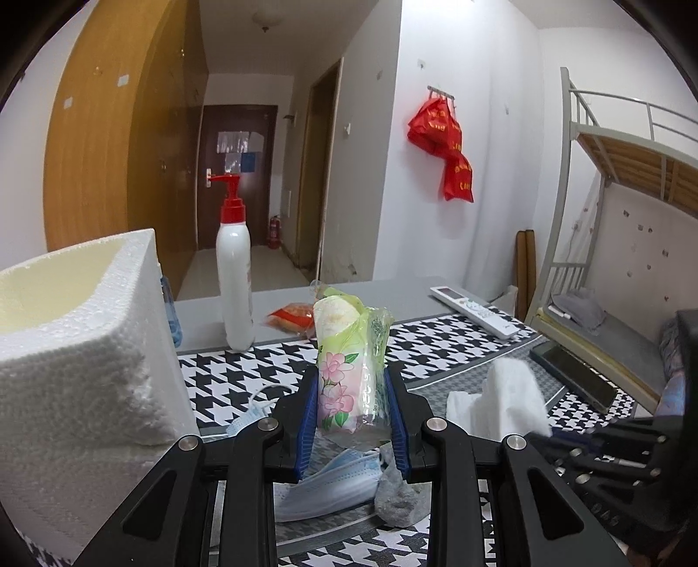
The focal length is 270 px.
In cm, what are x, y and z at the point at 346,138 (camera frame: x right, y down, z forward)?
(-3.0, -111.0, 156.0)

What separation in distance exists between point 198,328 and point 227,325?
0.286 feet

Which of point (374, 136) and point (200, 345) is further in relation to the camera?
point (374, 136)

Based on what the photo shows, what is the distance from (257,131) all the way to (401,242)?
2.91m

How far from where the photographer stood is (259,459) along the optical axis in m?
0.06

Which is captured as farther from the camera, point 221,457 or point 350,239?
point 350,239

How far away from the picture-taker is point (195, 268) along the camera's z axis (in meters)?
2.61

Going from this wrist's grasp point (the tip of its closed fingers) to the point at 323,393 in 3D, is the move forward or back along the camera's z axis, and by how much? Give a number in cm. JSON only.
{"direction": "back", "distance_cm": 2.5}

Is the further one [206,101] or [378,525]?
[206,101]

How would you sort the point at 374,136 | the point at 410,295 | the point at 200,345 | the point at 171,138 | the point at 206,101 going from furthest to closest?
the point at 206,101 > the point at 171,138 > the point at 374,136 > the point at 410,295 > the point at 200,345

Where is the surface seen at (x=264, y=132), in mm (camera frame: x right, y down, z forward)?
(-1170, -2308, 2967)

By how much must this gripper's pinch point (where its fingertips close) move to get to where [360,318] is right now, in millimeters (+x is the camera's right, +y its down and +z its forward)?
(5, -28, 1)

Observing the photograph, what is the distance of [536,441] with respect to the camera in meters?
0.13

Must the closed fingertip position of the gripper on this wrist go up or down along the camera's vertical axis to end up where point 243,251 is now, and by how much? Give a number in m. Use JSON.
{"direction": "up", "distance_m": 0.088}

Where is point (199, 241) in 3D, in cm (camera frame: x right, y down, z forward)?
(-209.0, -85.6, 321.9)

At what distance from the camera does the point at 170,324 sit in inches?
10.93

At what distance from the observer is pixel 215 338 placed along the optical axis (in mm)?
314

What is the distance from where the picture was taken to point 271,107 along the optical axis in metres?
2.83

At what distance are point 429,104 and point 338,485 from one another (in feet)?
5.06

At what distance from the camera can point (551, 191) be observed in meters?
1.70

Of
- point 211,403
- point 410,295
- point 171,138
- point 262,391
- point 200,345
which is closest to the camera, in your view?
point 211,403

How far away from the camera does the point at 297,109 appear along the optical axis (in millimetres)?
2592

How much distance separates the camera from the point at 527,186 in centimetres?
170.9

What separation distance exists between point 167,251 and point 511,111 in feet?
9.23

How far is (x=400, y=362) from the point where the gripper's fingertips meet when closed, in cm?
19.5

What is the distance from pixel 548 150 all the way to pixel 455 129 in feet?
4.39

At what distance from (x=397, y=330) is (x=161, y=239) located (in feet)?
6.09
